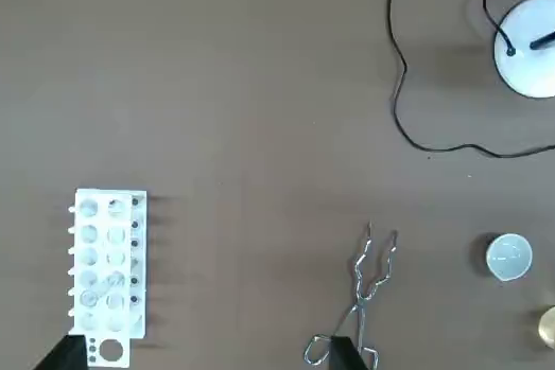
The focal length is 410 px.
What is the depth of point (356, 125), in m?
0.588
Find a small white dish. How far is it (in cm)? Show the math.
Location: (508, 254)
Edge pixels: (509, 233), (509, 280)
Size in pixels = 280 - 233 = 47 px
Actual size ≈ 6.8 cm
Depth = focal length × actual size / size in pixels = 410 × 6.8 / 47 = 59.3 cm
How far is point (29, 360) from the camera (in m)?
0.623
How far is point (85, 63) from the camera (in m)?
0.579
